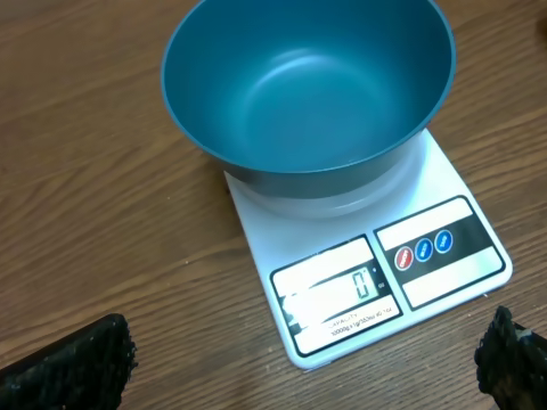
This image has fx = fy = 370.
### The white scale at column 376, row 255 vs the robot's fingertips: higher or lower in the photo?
Higher.

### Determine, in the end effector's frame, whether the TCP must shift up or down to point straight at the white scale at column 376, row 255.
Down.

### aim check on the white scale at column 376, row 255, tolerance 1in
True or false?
False.

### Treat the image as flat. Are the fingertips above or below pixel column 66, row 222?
Below.

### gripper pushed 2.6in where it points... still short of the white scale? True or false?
True.

